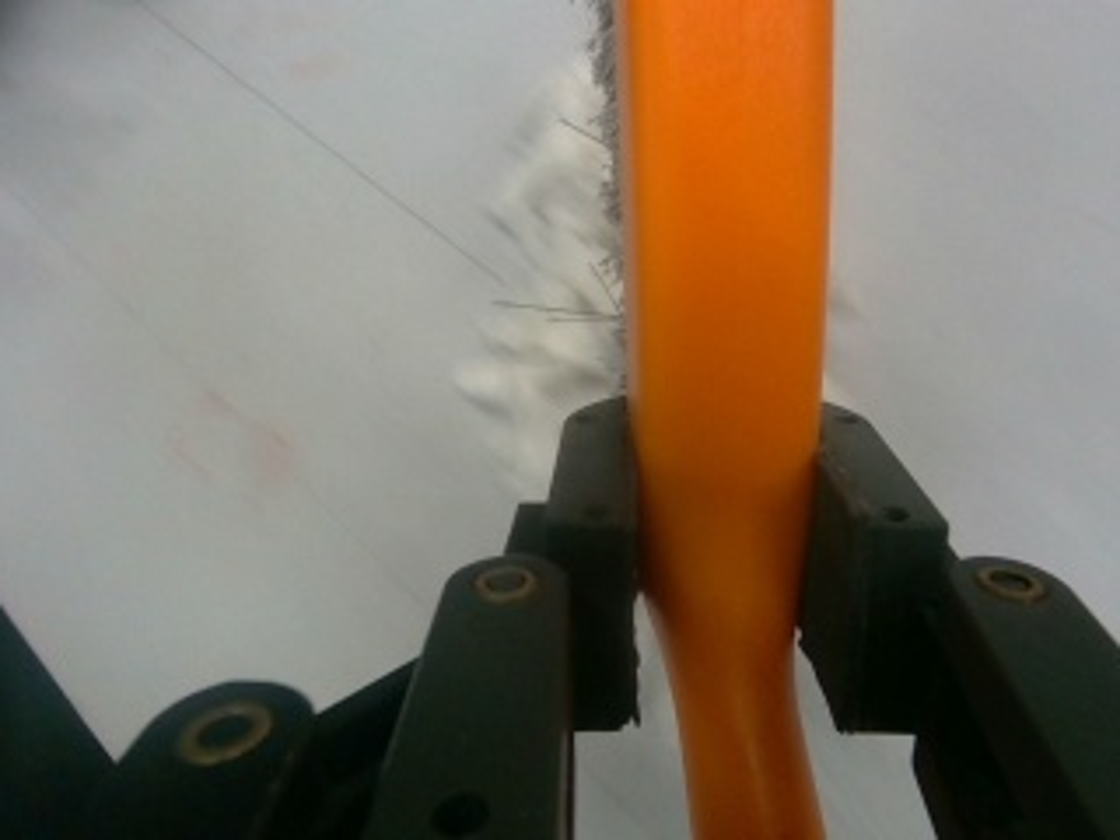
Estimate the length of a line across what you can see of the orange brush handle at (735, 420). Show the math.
Actual span ≈ 2.1 cm
Edges: (635, 420), (817, 420)
Span in the image = 817 − 635 = 182 px
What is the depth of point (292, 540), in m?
0.244
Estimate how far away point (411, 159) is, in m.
0.260
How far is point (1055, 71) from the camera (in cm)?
21.1
